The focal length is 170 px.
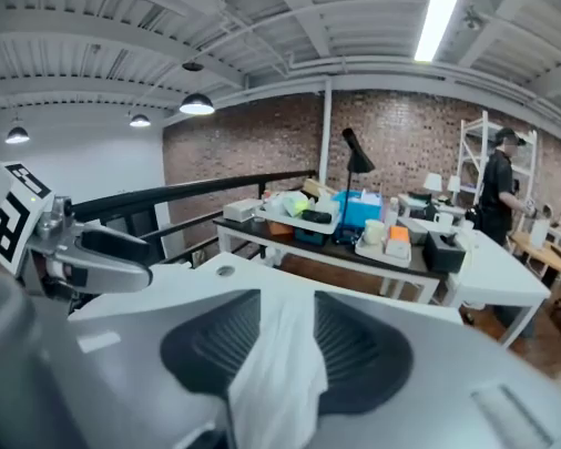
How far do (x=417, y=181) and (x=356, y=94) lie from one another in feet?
5.454

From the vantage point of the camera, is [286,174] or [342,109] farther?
[342,109]

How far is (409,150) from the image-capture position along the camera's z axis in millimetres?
1955

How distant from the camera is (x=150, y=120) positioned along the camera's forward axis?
406.0cm

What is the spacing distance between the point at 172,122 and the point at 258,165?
3.684 m

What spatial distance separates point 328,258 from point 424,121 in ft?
8.898

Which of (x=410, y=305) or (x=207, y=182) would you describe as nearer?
(x=410, y=305)

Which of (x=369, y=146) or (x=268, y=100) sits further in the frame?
(x=268, y=100)

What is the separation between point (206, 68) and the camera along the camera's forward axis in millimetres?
1987

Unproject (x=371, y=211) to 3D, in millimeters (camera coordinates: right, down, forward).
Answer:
(507, -69, 851)

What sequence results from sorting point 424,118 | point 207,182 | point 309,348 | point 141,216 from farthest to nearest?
point 141,216
point 424,118
point 207,182
point 309,348

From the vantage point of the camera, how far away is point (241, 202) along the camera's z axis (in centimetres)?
107.4

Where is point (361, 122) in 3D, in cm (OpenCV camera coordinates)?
(127.3, -158.0, 216.6)

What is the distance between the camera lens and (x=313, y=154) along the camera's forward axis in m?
2.709

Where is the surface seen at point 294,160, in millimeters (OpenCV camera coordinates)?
(251, -1175, 2902)

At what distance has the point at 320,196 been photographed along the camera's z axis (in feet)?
2.558

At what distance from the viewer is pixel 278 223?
0.794 metres

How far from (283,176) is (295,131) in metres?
1.481

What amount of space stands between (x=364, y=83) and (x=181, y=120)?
4.952 meters

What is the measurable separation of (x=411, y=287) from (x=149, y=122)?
234.73 inches

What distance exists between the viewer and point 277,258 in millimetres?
1810

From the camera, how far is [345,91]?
2111 mm

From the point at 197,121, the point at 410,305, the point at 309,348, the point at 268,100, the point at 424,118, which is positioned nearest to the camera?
the point at 309,348
